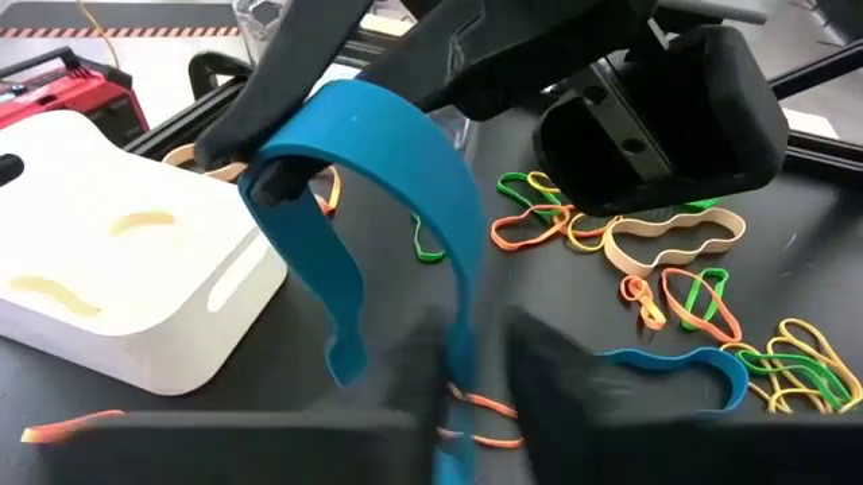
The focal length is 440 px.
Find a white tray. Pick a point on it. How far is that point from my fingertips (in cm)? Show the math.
Where the fingertips would meet: at (475, 322), depth ≈ 11.0 cm
White tray: at (151, 268), depth ≈ 31.0 cm
Ahead = object depth − fingertip depth = 31.0 − 11.0 = 20.0 cm
Right of the fingertips ≈ -21.3 cm
Down from the fingertips ≈ -0.3 cm
Straight-line distance = √(ahead² + right² + down²) = √(20.0² + (-21.3)² + (-0.3)²) = 29.2 cm
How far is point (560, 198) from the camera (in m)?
0.419
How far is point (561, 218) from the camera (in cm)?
40.0
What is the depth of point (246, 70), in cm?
48.5
